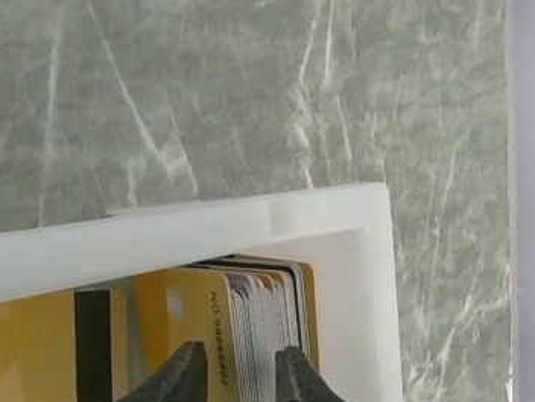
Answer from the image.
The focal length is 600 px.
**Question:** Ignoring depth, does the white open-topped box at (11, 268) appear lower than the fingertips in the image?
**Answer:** no

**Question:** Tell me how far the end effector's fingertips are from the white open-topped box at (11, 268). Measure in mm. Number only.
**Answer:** 66

